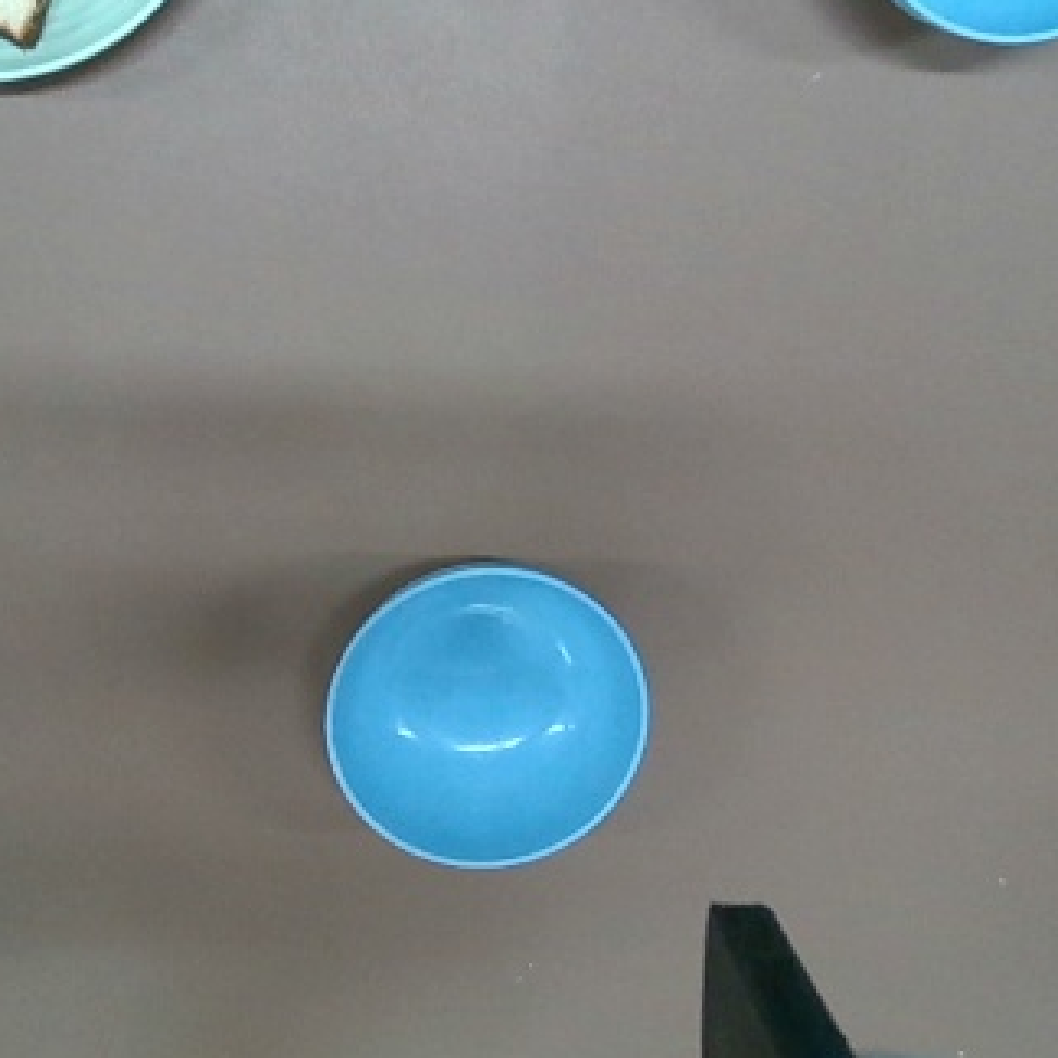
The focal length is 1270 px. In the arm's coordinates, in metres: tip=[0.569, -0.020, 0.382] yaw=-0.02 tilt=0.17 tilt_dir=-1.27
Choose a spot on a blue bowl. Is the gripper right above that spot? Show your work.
Blue bowl: pixel (491, 690)
Going straight down, the gripper lands at: (342, 372)
Error right in the picture ≈ 0.062 m
Error up in the picture ≈ -0.145 m
Picture right, in the arm's axes = (cos(yaw), sin(yaw)) = (cos(-0.02), sin(-0.02)) = (1.000, -0.020)
Picture up, in the arm's axes = (-sin(yaw), cos(yaw)) = (0.020, 1.000)
Move = error right · picture right + error up · picture up = 0.062 · (1.000, -0.020) + (-0.145) · (0.020, 1.000) = (0.059, -0.146) m
Goal = tip + move = (0.569, -0.020) + (0.059, -0.146) = (0.628, -0.166) m
Distance to move = √(0.059² + (-0.146)²) = 0.157 m
Lined up (within 0.02 m)? 0.157 ≥ 0.02, so no
